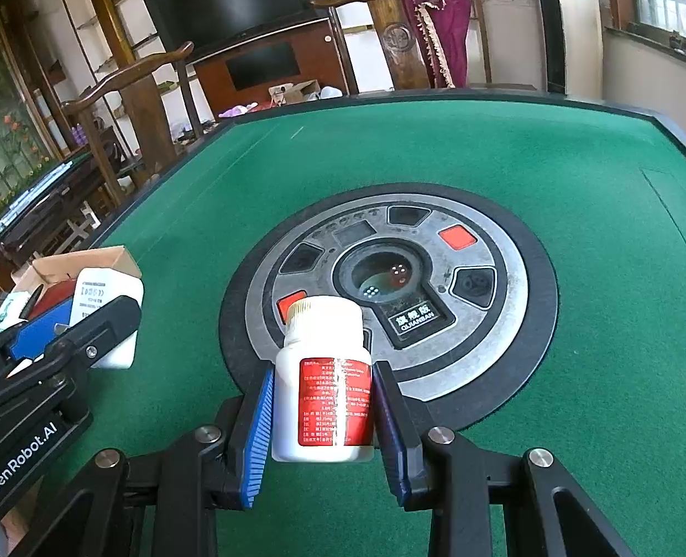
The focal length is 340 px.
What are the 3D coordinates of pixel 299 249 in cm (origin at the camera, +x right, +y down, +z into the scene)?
(-3.4, -2.3, 26.5)

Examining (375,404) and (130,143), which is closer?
(375,404)

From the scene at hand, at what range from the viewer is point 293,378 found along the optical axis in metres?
0.101

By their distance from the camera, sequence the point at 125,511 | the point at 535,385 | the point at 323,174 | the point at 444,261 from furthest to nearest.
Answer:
1. the point at 323,174
2. the point at 444,261
3. the point at 535,385
4. the point at 125,511

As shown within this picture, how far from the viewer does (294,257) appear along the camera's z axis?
0.258m

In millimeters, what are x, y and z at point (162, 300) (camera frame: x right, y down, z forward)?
(-153, 19, 261)

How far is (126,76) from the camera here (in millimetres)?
629

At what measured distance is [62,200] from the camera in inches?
47.16

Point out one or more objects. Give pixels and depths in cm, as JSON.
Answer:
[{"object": "box", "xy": [104, 259], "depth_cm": 28.0}, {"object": "dial panel", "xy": [507, 287], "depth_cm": 19.5}, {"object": "white pill bottle", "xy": [323, 381], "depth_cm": 9.9}, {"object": "plug", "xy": [104, 298], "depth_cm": 13.5}, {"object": "table", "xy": [601, 177], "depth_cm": 25.7}]

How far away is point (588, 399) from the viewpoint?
0.133 meters

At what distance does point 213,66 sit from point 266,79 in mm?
440

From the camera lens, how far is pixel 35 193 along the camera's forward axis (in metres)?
1.170

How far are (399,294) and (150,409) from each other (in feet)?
0.587

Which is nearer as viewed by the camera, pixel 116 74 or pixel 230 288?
pixel 230 288

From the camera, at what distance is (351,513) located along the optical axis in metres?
0.126

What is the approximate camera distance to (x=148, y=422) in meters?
0.177

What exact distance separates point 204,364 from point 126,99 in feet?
2.783

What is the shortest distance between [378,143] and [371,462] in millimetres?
348
